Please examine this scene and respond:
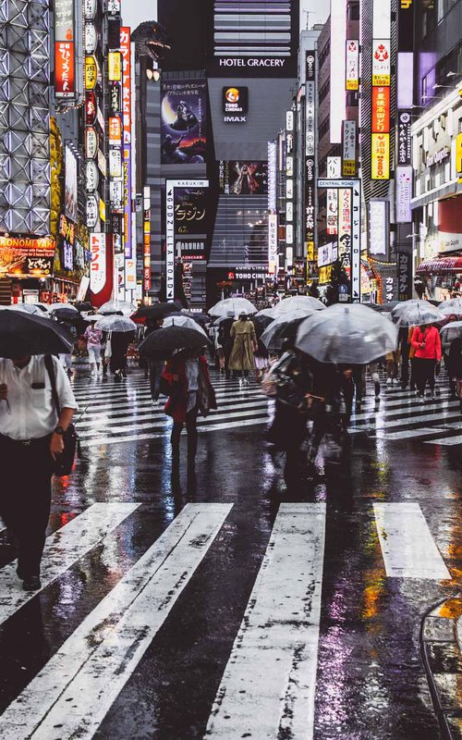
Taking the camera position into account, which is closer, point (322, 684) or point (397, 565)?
point (322, 684)

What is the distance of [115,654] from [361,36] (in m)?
58.5

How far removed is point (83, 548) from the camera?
25.7 ft

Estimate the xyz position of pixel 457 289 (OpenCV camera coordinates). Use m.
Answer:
(8.28, -2.95, 36.34)

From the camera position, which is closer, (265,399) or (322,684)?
(322,684)

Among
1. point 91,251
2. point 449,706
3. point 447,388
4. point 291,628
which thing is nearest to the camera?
point 449,706

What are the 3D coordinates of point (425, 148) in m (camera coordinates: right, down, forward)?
(8.79, -10.00, 44.97)

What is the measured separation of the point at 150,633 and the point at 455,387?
17489mm

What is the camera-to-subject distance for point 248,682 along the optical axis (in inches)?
189

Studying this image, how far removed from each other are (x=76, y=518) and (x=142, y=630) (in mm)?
3554

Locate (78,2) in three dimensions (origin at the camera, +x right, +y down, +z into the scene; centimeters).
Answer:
(-679, -1630, 4416)

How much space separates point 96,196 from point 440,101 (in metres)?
29.5

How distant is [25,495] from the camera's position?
6.60m

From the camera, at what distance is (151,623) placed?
5.75 m

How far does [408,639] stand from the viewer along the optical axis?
17.9 ft

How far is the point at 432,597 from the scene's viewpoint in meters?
6.32

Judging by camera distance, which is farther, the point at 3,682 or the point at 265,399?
the point at 265,399

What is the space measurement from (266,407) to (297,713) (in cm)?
1486

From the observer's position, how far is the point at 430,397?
20.8 m

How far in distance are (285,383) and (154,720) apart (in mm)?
6419

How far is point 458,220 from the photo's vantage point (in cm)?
3862

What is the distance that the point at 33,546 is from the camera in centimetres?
659

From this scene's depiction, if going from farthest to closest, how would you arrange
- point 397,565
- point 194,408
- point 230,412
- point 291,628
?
point 230,412, point 194,408, point 397,565, point 291,628
